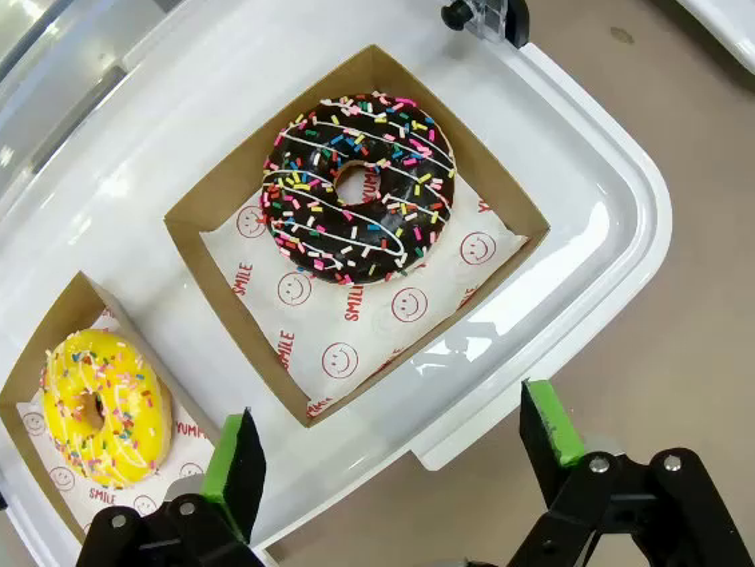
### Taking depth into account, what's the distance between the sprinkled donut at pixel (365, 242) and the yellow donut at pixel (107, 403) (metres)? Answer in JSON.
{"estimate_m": 0.161}

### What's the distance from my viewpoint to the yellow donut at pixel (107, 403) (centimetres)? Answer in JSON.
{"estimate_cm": 22.1}

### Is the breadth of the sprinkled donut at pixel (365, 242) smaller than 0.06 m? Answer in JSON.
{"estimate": false}

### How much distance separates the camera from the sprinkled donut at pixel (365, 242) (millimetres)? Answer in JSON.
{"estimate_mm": 208}

